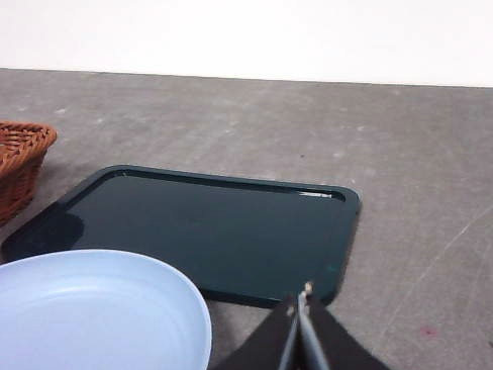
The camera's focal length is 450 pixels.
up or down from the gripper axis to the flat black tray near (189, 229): down
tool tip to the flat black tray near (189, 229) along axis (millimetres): 247
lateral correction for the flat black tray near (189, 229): left
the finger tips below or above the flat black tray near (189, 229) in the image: below
